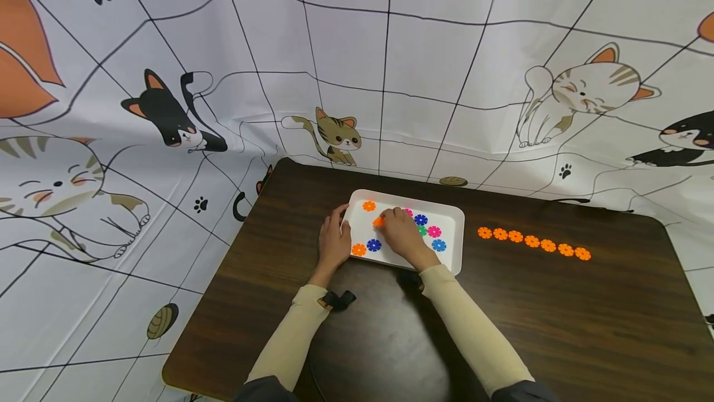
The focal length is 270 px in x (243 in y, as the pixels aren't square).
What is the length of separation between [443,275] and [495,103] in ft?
1.044

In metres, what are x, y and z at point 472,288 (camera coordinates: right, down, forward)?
(0.241, 0.209, 0.580)

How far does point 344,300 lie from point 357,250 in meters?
0.126

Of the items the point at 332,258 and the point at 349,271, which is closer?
the point at 332,258

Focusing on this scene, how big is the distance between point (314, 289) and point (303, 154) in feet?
1.203

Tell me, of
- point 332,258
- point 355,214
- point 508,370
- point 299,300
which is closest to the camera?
point 508,370

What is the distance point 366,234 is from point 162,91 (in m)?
0.465

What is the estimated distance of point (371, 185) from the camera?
2.353 feet

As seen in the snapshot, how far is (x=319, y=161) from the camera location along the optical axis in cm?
68.4

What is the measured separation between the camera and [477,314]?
416 millimetres

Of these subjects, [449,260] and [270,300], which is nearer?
[270,300]

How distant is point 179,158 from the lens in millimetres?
424

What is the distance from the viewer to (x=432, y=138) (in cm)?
49.5

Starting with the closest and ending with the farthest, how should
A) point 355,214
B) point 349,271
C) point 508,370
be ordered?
point 508,370, point 349,271, point 355,214

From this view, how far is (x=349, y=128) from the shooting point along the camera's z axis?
0.531 meters

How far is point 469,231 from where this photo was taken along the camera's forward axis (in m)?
0.646

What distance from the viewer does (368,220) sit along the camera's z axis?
0.651 meters

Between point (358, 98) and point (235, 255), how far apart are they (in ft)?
1.497

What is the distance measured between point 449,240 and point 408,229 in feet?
0.466

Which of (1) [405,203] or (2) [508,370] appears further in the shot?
(1) [405,203]

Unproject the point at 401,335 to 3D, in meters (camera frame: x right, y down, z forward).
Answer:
(0.079, 0.290, 0.520)

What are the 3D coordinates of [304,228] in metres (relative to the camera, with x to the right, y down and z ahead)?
(-0.134, 0.072, 0.637)

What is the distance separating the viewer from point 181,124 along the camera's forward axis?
0.384m
